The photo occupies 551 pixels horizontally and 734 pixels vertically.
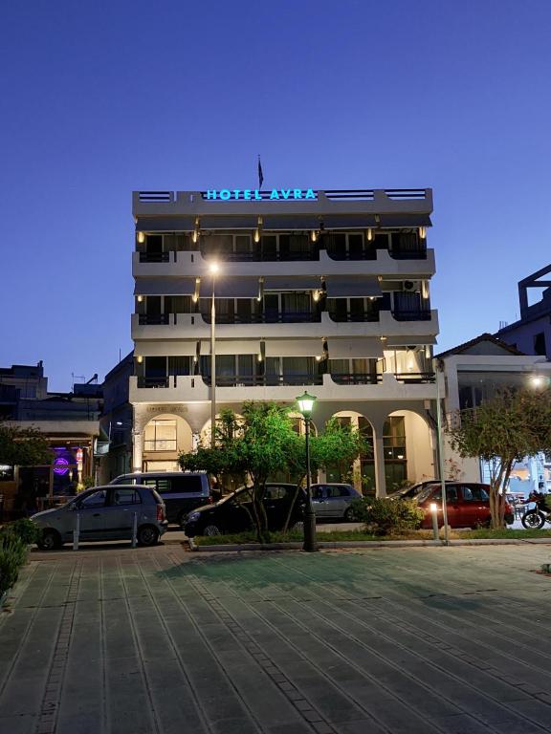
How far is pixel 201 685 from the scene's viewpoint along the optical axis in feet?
20.2

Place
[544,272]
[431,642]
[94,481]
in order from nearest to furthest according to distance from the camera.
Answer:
[431,642]
[94,481]
[544,272]

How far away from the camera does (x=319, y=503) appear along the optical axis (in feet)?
82.2

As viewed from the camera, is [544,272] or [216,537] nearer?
[216,537]

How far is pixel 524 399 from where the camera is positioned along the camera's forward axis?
19.3 meters

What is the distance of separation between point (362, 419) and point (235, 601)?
99.2ft

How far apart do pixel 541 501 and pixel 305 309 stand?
62.7 feet

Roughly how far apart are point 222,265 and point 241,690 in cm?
3175

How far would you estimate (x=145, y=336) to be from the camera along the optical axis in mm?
35844

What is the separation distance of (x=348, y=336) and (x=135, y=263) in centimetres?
1219

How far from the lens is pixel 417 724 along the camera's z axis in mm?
5176

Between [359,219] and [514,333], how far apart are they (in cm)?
2069

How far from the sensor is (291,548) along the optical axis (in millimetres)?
16453

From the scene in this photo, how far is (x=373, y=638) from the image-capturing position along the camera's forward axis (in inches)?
306

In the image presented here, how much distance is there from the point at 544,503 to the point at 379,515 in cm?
693

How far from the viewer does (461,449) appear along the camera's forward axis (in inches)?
804

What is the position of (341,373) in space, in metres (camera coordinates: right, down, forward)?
(3.69, 0.34, 37.44)

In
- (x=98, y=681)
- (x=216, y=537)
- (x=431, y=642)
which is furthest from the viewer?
(x=216, y=537)

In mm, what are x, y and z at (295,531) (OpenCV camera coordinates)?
(542, 4560, 18656)

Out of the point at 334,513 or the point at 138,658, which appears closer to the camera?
the point at 138,658

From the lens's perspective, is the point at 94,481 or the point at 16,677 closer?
the point at 16,677

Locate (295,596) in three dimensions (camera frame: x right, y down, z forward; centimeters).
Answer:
(30, 353, 1037)

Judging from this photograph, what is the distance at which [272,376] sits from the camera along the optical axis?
120 feet
